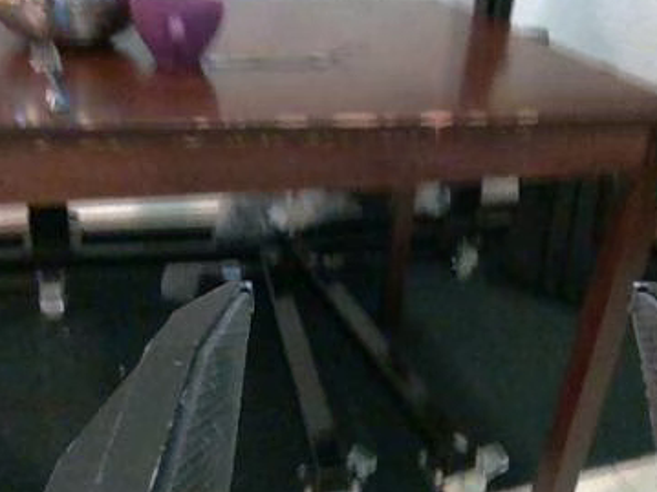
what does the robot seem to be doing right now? the gripper looks open and empty near the edge of a table, but the exact task isn't clear from this blurry shot.
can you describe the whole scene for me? a reddish-brown wooden table fills the upper part of the view, with a purple cup or bowl and a shiny metallic bowl near its top left. underneath there's a dark floor with dark metal bars and some small wheels or fittings, and grey gripper fingers show at the left and right. the picture is quite blurry.
Along the viewing direction, how far away is the spot at pixel [50, 288]? Round it. 138 cm
Tell me the distance from the viewpoint to the table leg near [592, 333]. Round it. 79 cm
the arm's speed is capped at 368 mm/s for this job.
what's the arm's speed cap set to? 368 mm/s
